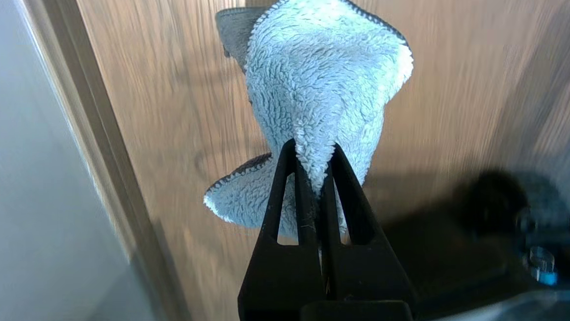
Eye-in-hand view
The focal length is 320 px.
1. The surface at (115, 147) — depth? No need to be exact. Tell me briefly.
The depth of the surface at (115, 147) is 19 inches.
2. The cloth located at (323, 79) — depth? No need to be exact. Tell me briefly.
The depth of the cloth located at (323, 79) is 5 inches.
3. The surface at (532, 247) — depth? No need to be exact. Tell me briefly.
The depth of the surface at (532, 247) is 14 inches.
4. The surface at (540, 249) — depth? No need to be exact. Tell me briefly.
The depth of the surface at (540, 249) is 14 inches.
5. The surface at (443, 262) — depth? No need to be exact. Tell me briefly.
The depth of the surface at (443, 262) is 16 inches.
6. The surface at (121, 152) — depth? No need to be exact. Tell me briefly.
The depth of the surface at (121, 152) is 20 inches.
